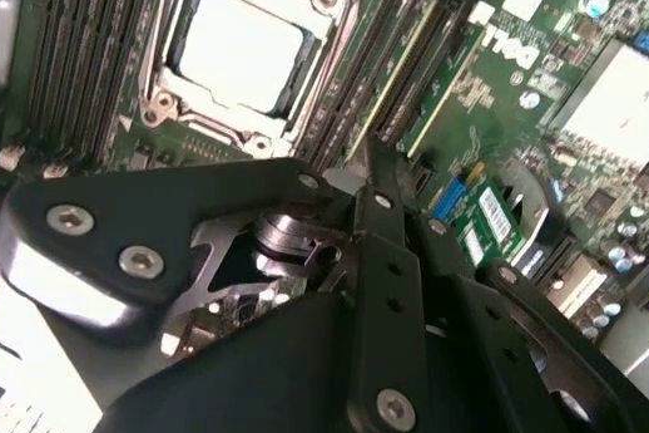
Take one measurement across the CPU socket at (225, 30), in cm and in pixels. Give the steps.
Real span ≈ 7.5 cm
Opposite edges: (162, 1), (329, 79)
Apparent span = √((329 − 162)² + (79 − 1)²) = 184 px
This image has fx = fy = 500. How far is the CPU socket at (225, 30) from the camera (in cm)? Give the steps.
Depth = focal length × real span ÷ apparent span = 500 × 7.5 ÷ 184 = 20.4 cm
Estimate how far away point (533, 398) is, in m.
0.079
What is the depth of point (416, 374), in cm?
7.2
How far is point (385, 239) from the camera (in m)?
0.114
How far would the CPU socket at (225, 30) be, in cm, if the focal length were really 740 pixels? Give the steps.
Depth = focal length × real span ÷ apparent span = 740 × 7.5 ÷ 184 = 30.2 cm
